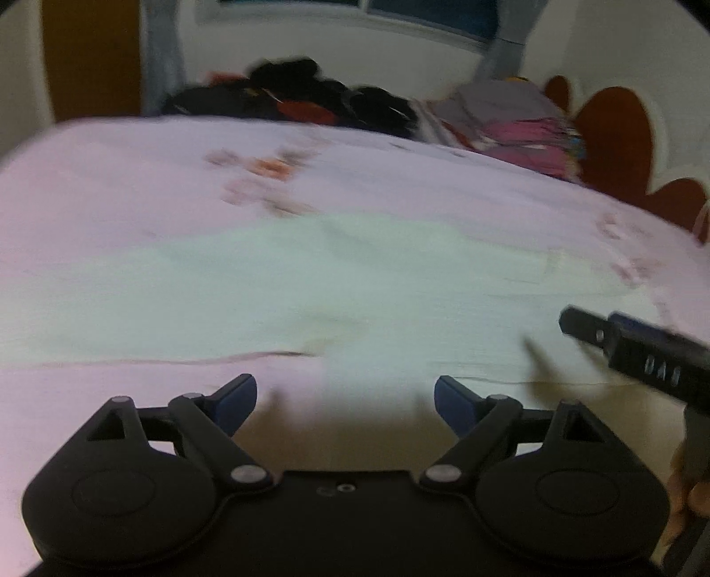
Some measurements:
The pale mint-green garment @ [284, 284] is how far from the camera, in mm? 262 millimetres.
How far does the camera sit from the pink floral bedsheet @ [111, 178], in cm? About 31.7 centimetres from the camera.
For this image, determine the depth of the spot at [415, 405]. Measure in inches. The spot at [415, 405] sits about 8.3 inches away.
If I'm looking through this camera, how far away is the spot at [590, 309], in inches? It's roughly 11.8 inches from the lens.
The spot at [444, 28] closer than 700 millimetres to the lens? Nope.
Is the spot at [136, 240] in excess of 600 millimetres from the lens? Nope.
